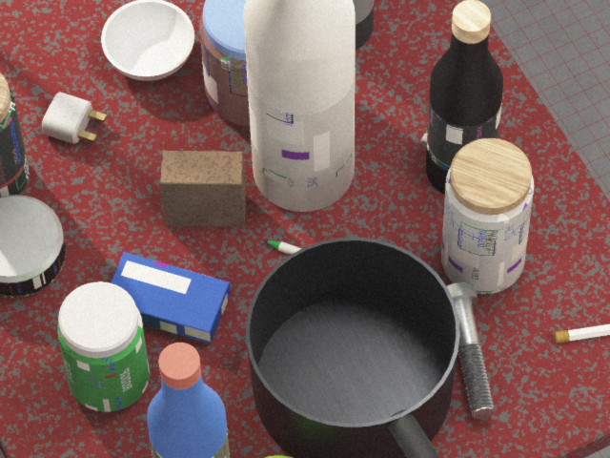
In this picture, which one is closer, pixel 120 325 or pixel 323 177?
pixel 120 325

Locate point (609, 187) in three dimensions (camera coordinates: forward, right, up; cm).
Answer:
(315.4, 37.6, 5.1)

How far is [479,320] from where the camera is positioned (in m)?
2.13

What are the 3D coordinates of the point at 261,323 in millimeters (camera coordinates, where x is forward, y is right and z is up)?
(2083, -35, -77)

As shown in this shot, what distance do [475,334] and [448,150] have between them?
0.16 metres

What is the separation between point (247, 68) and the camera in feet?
6.75

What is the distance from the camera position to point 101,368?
2.02 meters

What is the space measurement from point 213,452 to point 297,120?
0.955ft

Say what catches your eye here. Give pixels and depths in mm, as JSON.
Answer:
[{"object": "plug", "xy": [70, 118], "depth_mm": 2213}, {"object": "box", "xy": [173, 297], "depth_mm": 2126}]

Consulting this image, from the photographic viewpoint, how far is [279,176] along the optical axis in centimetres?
214.8

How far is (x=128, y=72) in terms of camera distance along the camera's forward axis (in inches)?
87.73

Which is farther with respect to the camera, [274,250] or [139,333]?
[274,250]

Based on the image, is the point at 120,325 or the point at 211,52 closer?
the point at 120,325

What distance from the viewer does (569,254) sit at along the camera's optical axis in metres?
2.17

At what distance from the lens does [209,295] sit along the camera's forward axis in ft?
6.97

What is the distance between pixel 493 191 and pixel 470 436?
0.21m

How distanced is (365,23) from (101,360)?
1.393ft

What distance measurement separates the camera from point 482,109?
207.6cm
